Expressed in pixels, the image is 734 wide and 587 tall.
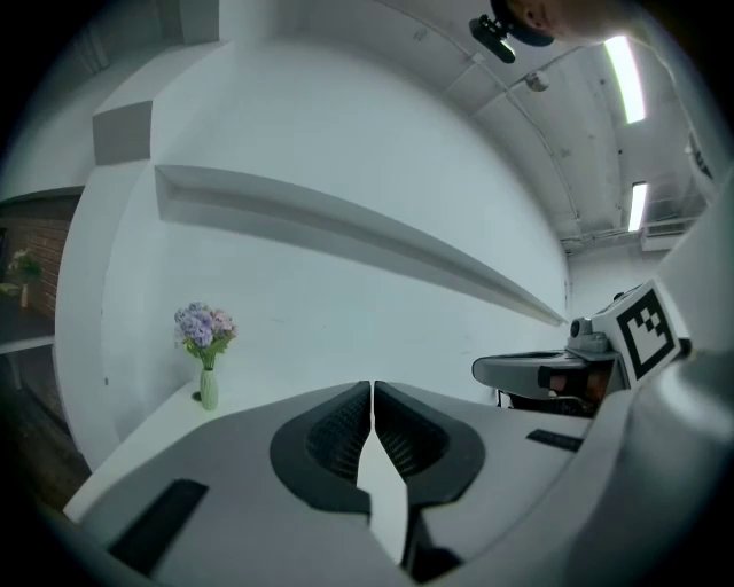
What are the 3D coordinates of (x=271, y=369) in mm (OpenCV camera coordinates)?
(-358, 274, 553)

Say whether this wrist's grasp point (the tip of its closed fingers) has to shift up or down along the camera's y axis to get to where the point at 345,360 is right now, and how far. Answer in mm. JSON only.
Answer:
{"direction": "down", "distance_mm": 214}

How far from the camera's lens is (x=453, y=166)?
808mm

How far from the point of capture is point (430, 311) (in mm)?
871

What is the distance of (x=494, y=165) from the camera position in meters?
1.069

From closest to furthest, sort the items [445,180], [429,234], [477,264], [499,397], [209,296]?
[209,296] → [429,234] → [445,180] → [477,264] → [499,397]

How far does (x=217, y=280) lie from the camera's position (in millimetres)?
495

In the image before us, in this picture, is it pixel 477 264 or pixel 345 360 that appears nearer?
pixel 345 360

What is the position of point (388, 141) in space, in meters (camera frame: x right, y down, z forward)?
(0.084, -0.693, 0.629)

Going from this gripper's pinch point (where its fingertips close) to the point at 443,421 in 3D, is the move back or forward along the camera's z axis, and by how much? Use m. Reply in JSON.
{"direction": "back", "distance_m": 0.052}

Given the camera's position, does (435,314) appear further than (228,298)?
Yes

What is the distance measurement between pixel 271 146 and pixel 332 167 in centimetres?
22.9

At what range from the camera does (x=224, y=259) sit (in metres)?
0.506

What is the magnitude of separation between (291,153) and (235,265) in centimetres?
43.9

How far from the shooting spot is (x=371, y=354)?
719 mm

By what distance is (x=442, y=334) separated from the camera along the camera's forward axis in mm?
902

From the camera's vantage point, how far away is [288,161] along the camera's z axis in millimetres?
459

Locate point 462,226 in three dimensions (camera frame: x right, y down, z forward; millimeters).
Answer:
(475, -349, 787)

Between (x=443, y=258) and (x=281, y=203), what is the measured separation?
83.0 centimetres

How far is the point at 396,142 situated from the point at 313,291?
77.4 centimetres

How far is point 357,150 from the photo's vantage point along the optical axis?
0.565 metres

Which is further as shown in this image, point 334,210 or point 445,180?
point 445,180

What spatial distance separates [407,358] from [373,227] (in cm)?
62.3

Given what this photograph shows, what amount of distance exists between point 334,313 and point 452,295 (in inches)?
27.02

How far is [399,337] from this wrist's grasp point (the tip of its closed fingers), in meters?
0.703

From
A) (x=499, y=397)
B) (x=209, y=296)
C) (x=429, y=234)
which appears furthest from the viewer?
(x=499, y=397)

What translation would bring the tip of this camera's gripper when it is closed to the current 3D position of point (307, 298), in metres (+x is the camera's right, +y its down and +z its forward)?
(-0.239, -0.039, 0.519)
